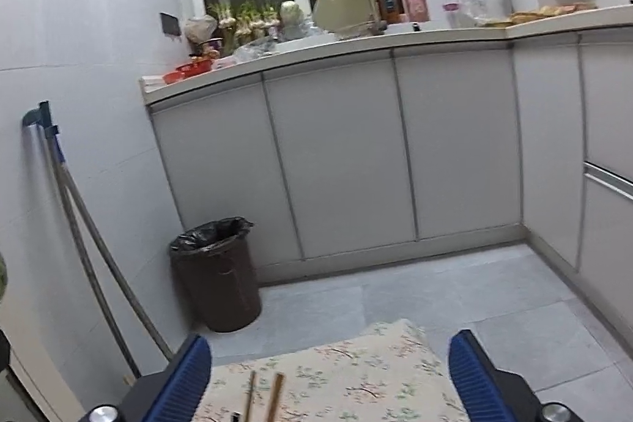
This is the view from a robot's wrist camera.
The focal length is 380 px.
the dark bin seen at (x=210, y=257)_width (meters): 0.24
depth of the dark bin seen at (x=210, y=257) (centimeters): 104
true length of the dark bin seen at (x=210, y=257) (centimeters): 37
